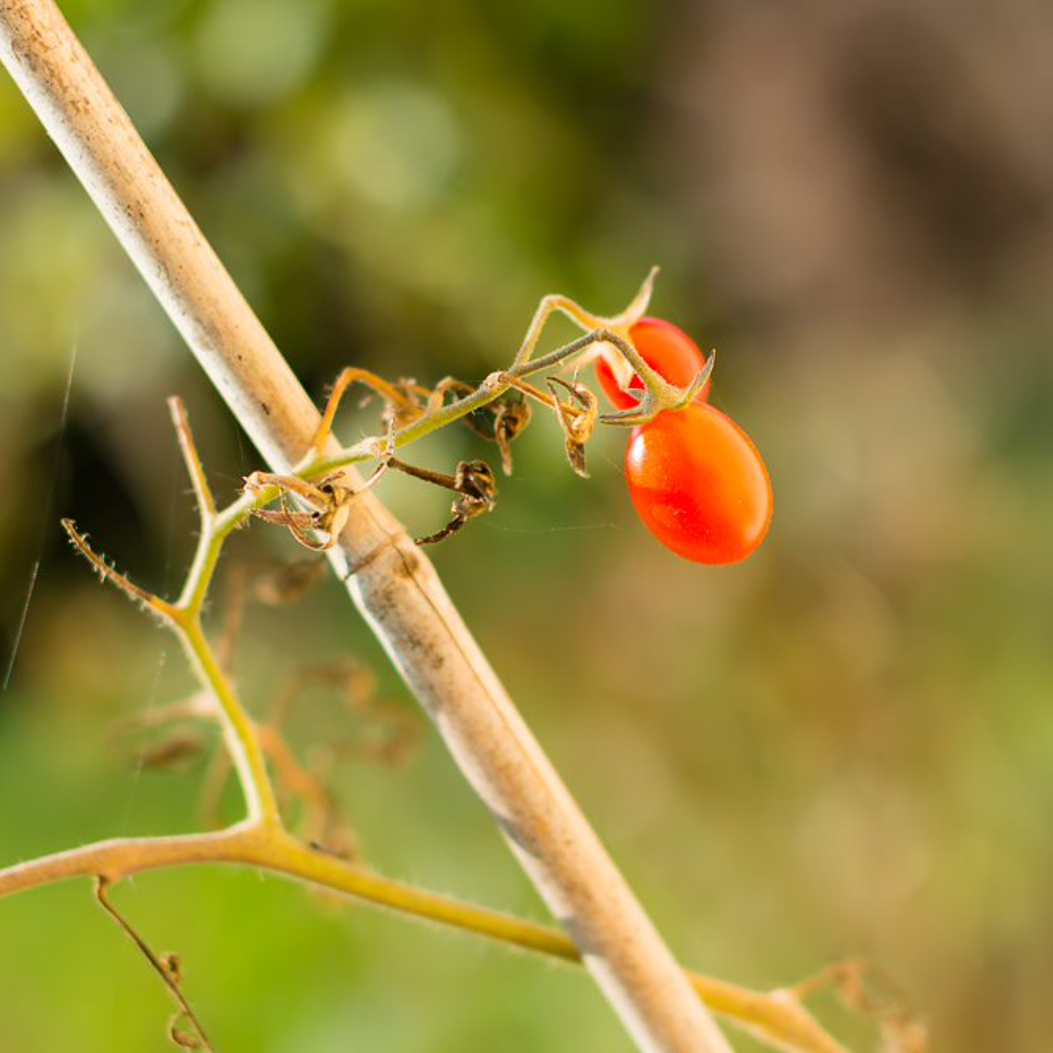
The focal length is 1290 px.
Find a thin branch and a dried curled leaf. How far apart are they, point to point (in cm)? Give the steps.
Thin branch: at (193, 463), depth ≈ 18.3 cm
Dried curled leaf: at (575, 422), depth ≈ 18.2 cm
Offset in the image plane ≈ 5.5 cm
Depth offset = 18.3 - 18.2 = 0.1 cm
Straight-line distance = √(offset in the image plane² + depth offset²) = √(5.5² + 0.1²) = 5.5 cm
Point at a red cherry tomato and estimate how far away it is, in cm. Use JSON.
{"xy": [700, 485], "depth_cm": 18.8}
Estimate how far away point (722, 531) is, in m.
0.19
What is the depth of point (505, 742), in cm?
19.9
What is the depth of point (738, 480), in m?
0.19
